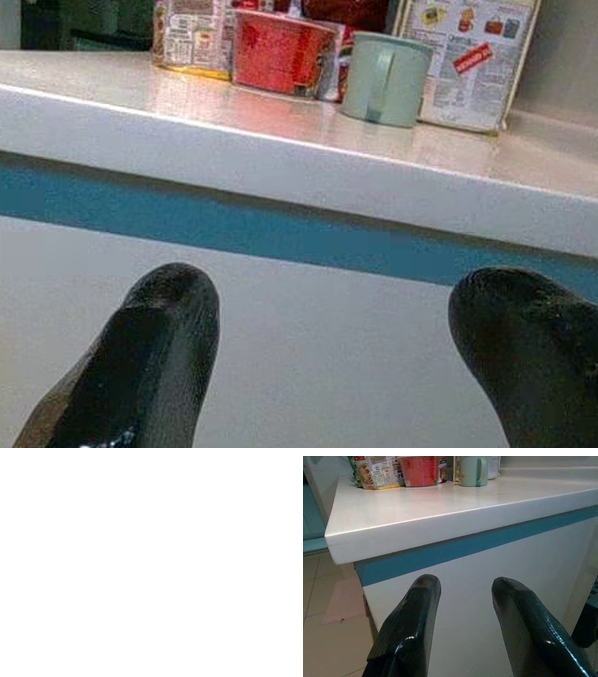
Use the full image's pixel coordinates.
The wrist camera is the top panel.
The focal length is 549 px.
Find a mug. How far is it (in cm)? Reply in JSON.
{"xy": [385, 77], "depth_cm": 52.1}
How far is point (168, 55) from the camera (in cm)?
69.3
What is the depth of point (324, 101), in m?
0.71
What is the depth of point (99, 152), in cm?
30.3
